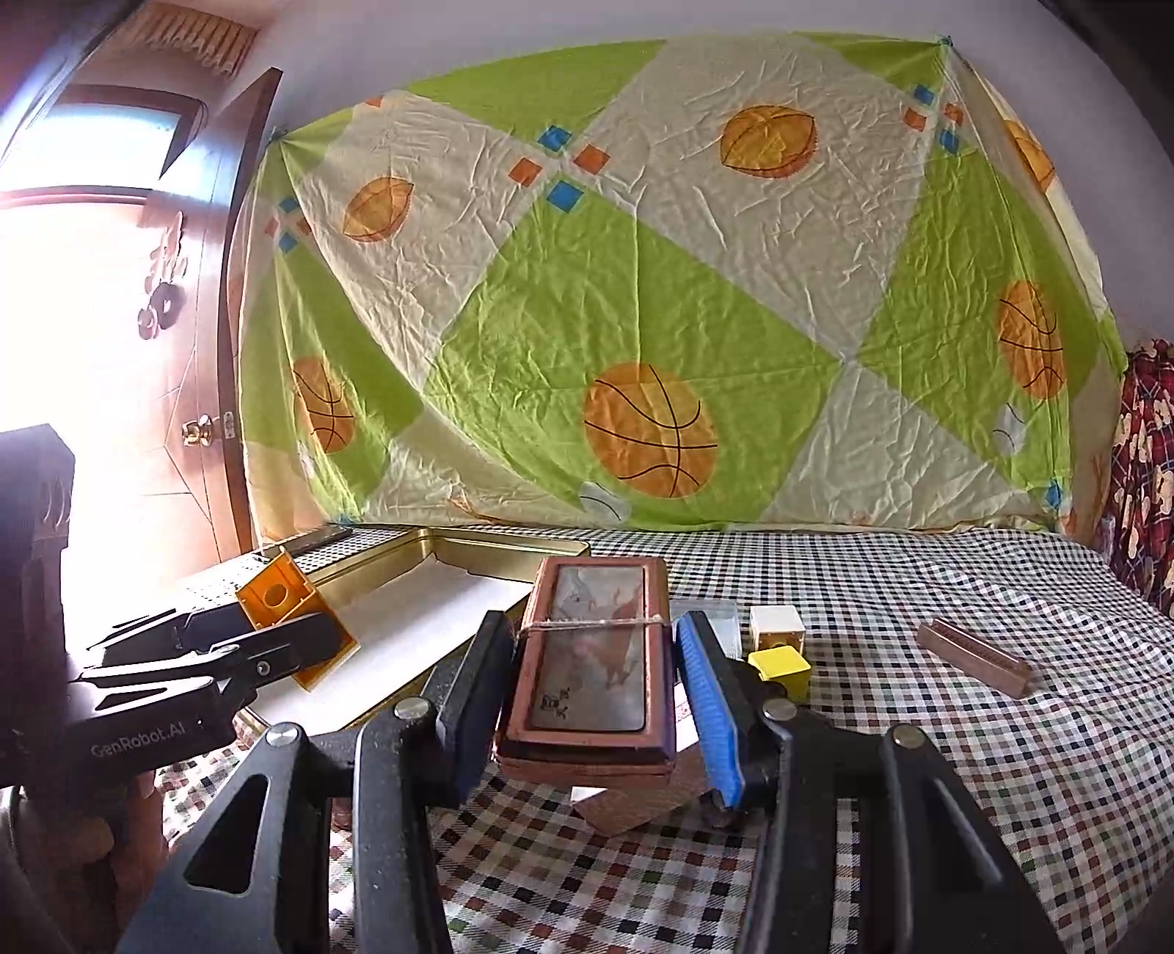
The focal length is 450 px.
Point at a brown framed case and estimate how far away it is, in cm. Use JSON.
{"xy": [588, 710], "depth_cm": 9.8}
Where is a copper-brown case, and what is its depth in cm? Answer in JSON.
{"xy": [556, 756], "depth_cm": 9.0}
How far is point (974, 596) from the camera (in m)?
0.294
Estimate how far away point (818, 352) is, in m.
0.445
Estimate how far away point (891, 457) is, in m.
0.447
